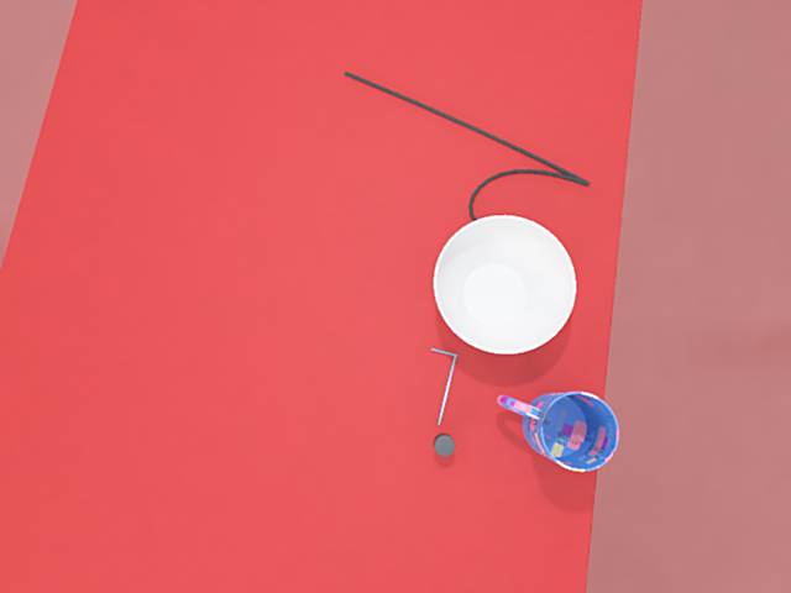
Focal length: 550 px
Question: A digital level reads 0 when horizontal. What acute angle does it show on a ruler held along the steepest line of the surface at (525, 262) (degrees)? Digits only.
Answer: 51

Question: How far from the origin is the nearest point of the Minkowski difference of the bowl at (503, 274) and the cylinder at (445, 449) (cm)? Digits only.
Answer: 10.5

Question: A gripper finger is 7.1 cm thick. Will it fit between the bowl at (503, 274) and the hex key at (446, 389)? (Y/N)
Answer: N

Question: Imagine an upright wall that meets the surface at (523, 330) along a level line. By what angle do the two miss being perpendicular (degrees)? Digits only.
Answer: 53

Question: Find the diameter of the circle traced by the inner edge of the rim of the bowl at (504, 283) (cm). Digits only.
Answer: 14.8

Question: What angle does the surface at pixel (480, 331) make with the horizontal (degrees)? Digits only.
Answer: 51

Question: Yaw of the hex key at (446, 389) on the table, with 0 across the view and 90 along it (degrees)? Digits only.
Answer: 75

